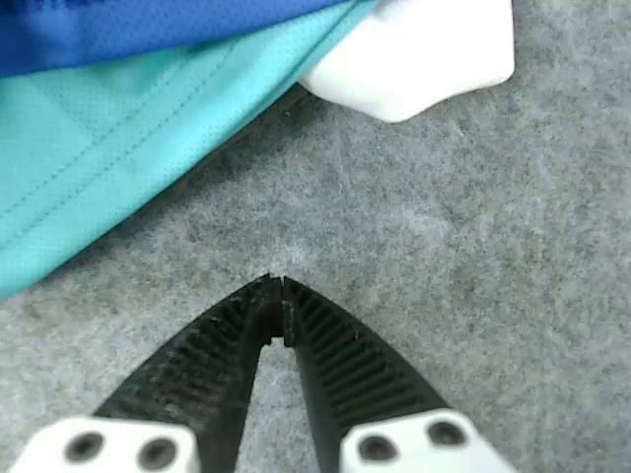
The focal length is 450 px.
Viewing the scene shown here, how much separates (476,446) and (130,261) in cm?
11.1

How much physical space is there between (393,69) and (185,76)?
5.2 centimetres

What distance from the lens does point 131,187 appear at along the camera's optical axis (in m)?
0.116

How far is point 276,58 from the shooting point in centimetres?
10.5

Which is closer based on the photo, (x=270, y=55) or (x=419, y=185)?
(x=270, y=55)

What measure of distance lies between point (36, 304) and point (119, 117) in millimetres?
68

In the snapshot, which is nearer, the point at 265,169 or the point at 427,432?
the point at 427,432

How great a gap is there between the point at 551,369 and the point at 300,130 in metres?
0.107

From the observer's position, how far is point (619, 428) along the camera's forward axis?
13.7 cm

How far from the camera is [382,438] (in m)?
0.070

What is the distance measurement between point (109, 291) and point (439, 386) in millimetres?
106

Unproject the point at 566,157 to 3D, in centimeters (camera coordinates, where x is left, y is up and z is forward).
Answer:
(-8.1, 2.3, 14.3)

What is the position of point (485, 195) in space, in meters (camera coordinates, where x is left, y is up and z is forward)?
(-0.055, 0.011, 0.142)

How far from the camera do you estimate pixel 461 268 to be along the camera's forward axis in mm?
140

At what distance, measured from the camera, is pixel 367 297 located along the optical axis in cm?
14.0

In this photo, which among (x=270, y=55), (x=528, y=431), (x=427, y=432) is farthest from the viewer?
(x=528, y=431)

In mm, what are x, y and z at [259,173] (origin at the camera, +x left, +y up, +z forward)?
(16, 18, 142)

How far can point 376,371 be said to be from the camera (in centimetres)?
9.0

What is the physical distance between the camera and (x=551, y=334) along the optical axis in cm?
13.9

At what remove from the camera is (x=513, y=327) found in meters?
0.139

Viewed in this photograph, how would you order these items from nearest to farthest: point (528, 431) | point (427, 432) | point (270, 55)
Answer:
point (427, 432), point (270, 55), point (528, 431)

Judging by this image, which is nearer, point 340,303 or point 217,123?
point 217,123

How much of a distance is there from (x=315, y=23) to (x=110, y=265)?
94 mm
